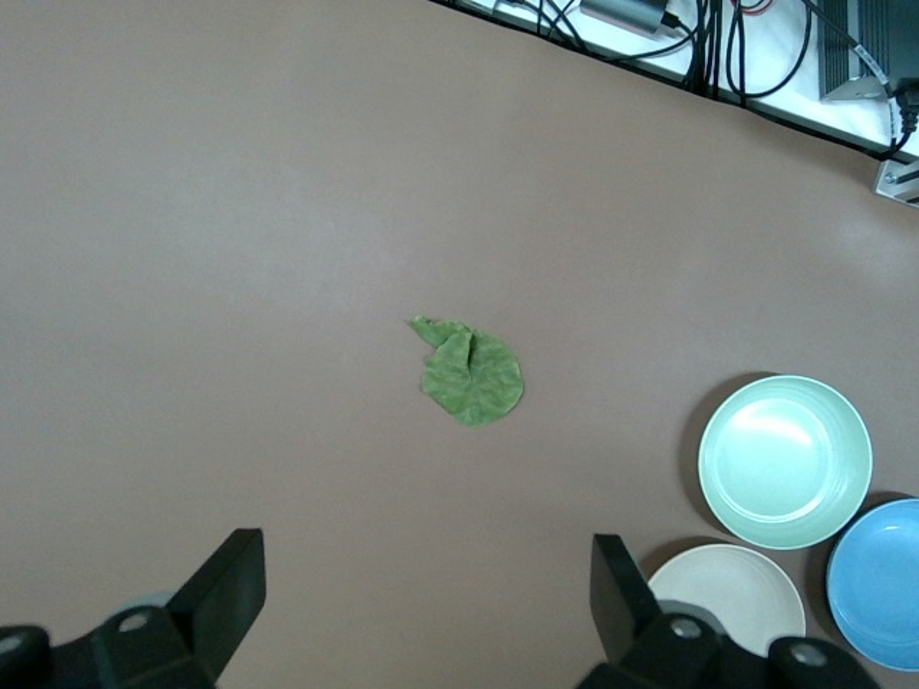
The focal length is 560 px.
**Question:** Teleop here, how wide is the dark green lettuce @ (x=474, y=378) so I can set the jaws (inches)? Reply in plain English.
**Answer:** To fit around the dark green lettuce @ (x=474, y=378), the fingers should spread 4.4 inches.

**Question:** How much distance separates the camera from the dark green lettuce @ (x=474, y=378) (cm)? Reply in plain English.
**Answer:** The camera is separated from the dark green lettuce @ (x=474, y=378) by 63.9 centimeters.

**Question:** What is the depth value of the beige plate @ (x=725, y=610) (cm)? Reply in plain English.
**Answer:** In camera coordinates, the beige plate @ (x=725, y=610) has a depth of 63.8 centimeters.

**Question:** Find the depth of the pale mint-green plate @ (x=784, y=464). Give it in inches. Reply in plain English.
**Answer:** The camera is separated from the pale mint-green plate @ (x=784, y=464) by 25.2 inches.

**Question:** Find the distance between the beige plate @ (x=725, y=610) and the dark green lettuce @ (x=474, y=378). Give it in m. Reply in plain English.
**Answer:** Measured in 3D, the distance from the beige plate @ (x=725, y=610) to the dark green lettuce @ (x=474, y=378) is 0.396 meters.

